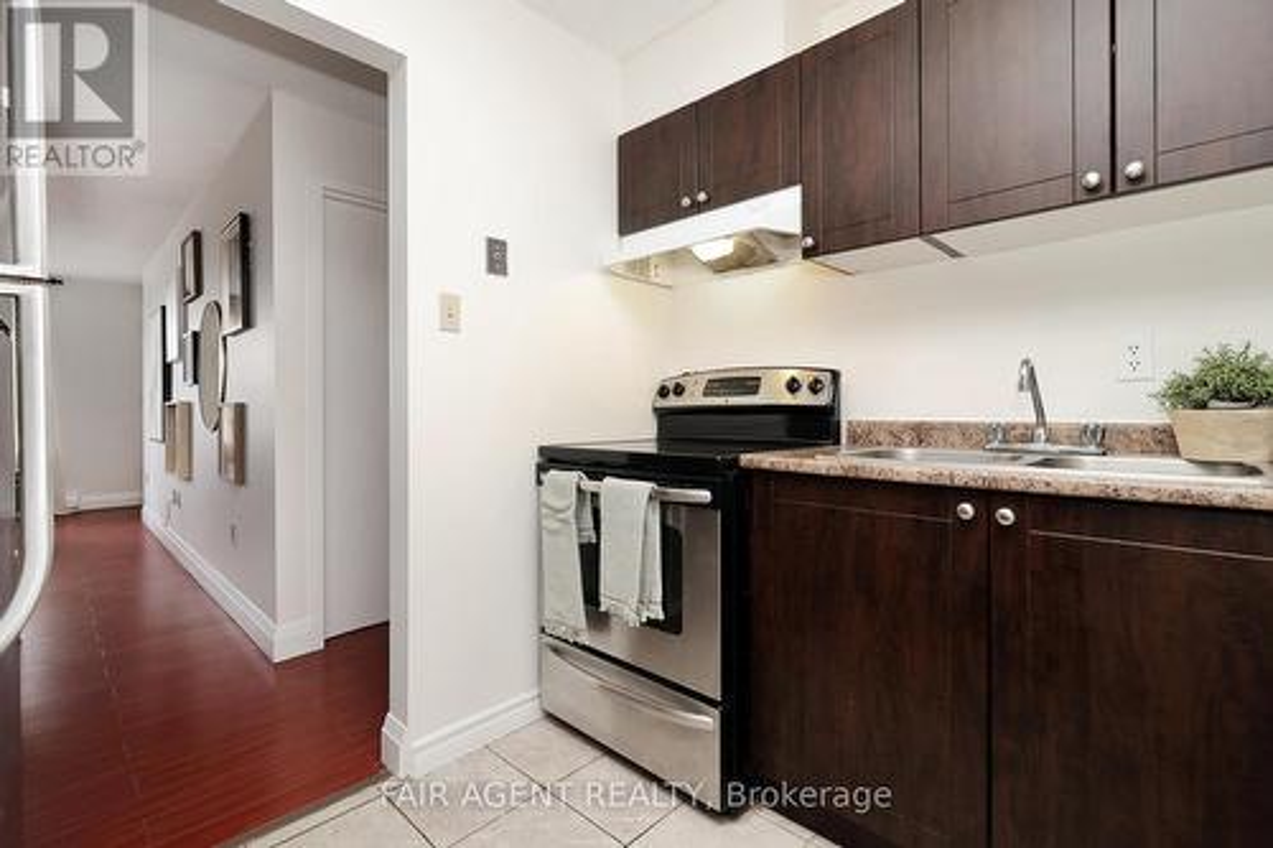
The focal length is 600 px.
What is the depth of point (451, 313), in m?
1.78
